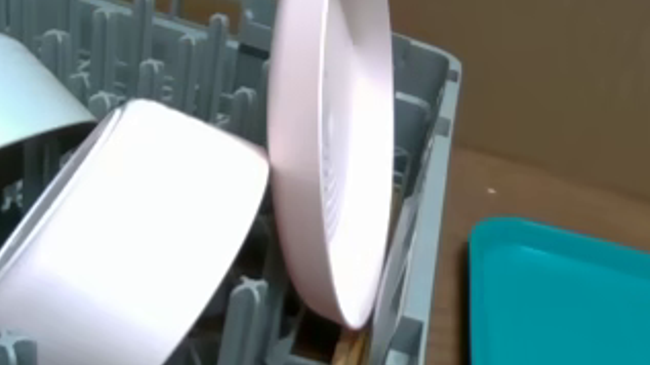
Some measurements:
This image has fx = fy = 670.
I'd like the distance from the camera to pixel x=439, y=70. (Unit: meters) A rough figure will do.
0.49 m
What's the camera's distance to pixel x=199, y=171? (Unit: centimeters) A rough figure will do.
22 cm
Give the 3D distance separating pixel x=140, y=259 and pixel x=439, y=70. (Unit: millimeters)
342 mm
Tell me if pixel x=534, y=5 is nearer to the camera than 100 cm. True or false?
true
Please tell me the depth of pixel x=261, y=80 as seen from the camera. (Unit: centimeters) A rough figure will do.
53 cm
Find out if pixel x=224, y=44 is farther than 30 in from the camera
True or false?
false
